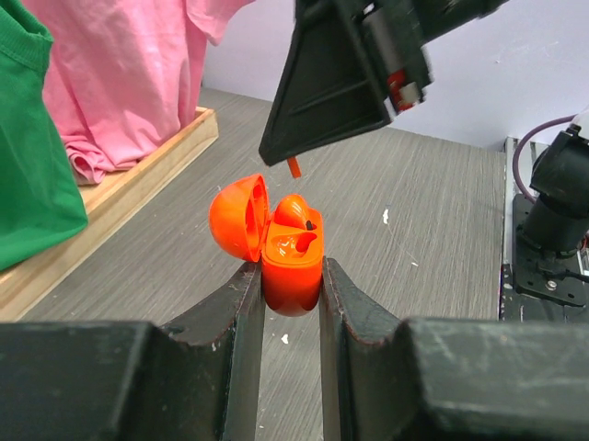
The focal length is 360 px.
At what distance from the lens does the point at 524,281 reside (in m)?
0.40

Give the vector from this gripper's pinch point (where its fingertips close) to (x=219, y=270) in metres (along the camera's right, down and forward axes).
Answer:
(-0.085, 0.039, 0.269)

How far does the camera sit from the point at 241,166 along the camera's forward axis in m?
0.59

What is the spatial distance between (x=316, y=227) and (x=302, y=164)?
1.549 feet

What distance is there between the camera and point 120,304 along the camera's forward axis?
1.238 feet

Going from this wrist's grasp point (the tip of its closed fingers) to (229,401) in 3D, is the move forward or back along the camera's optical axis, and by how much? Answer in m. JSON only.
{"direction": "back", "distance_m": 0.082}

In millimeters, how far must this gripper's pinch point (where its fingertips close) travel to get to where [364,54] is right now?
103

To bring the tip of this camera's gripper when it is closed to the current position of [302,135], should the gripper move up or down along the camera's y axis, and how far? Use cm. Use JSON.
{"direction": "up", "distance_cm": 6.6}

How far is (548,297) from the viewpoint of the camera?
391 mm

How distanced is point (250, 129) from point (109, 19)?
29.2cm

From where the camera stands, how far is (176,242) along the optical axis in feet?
1.48

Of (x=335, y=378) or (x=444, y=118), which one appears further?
(x=444, y=118)

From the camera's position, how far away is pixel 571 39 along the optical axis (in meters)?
0.57

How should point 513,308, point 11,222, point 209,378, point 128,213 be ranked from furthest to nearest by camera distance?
1. point 128,213
2. point 513,308
3. point 11,222
4. point 209,378

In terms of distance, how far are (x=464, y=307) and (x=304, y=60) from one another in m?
0.32

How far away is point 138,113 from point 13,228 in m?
0.27

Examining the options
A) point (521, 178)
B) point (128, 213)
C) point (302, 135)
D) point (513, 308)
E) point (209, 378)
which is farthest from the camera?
point (521, 178)

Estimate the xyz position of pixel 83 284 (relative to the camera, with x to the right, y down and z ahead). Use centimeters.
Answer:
(-23.4, 6.9, 39.6)

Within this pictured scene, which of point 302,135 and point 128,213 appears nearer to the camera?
point 302,135

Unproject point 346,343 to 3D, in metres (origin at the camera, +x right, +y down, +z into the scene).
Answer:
(0.010, 0.022, 0.067)

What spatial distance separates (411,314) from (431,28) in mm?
288

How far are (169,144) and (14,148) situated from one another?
246 mm

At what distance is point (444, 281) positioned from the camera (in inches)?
16.27

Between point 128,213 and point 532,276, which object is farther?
point 128,213

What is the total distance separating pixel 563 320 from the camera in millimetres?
373

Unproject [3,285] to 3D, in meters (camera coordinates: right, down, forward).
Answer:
(-0.274, 0.059, 0.335)

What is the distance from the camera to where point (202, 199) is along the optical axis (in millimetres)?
519
